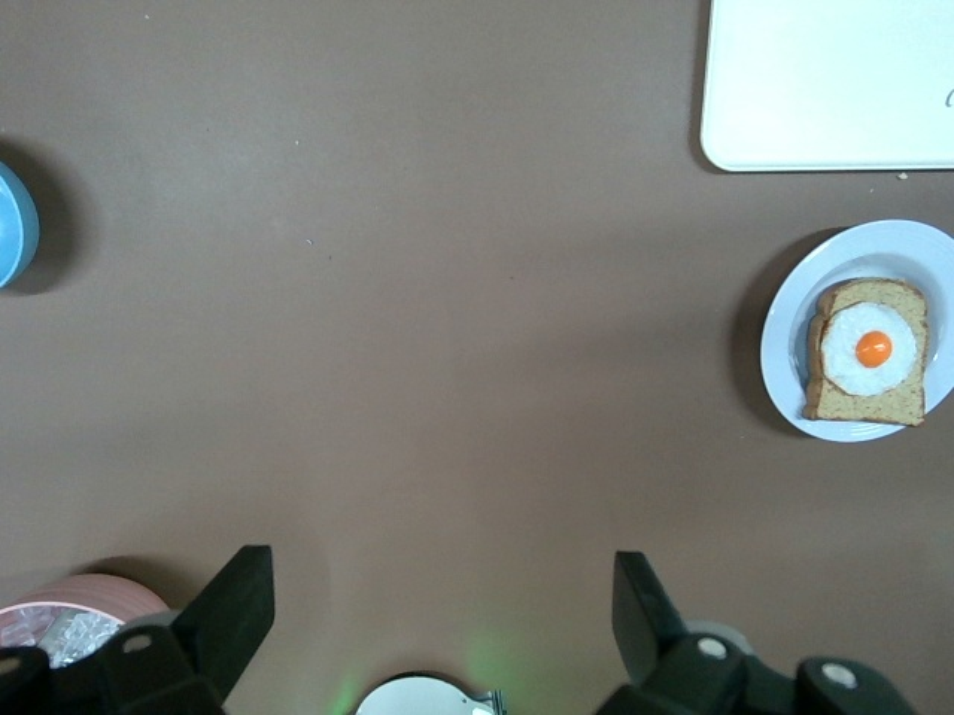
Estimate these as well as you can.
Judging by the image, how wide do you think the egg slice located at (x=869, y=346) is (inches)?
3.6
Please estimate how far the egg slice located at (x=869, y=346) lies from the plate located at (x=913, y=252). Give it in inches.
3.7
